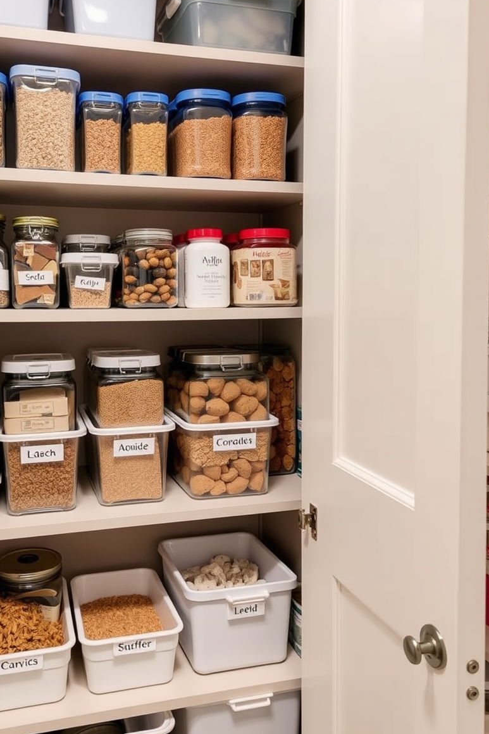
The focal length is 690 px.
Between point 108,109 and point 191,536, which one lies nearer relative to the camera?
point 108,109

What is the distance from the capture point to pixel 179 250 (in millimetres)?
1567

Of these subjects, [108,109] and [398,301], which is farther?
[108,109]

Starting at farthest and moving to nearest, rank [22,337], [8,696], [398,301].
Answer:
[22,337], [8,696], [398,301]

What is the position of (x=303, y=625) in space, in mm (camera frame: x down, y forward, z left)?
(558, 1508, -128)

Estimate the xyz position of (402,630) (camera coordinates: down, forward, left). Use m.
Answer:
(0.40, 1.08, -0.24)

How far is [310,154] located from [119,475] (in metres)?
0.79

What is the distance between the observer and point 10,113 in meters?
1.49

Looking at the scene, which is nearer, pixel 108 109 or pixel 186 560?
pixel 108 109

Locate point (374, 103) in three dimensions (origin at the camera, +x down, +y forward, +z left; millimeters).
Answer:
(-434, 1141, -214)

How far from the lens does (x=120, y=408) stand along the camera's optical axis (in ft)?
4.91

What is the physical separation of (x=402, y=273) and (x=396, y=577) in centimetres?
47

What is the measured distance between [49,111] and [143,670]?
1.18 metres

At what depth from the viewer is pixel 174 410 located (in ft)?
5.58

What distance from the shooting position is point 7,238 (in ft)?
5.63

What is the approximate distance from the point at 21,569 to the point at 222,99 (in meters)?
1.13

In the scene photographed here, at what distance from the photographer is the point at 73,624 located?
5.19ft

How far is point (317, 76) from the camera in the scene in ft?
4.46

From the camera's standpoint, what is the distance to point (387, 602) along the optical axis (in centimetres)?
112

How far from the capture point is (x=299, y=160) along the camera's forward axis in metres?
1.61

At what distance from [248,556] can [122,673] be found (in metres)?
0.54

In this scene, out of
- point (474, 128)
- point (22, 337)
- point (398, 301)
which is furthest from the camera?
point (22, 337)

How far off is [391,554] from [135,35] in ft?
3.67
